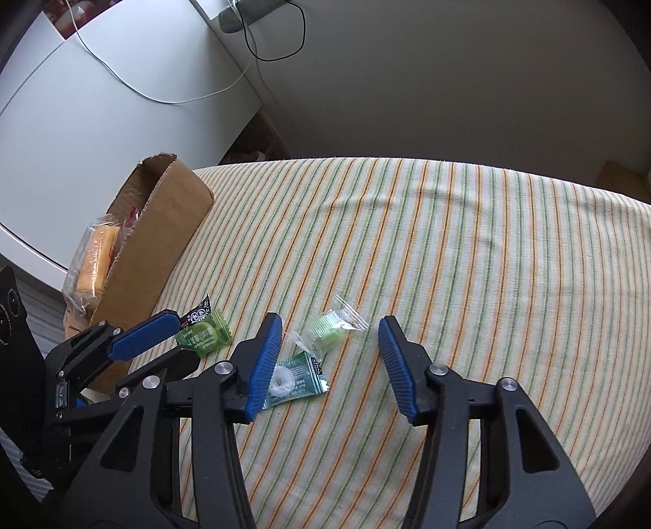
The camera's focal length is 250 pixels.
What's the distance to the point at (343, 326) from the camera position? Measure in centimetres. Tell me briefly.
Roughly 13.1 centimetres.

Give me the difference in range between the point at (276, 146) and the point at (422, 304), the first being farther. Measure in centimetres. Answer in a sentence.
It's 61.4 centimetres farther away.

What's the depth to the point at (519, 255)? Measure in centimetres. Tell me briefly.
Depth: 10.9 centimetres.

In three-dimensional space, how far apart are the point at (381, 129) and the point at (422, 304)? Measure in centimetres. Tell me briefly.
Close to 55.9 centimetres.

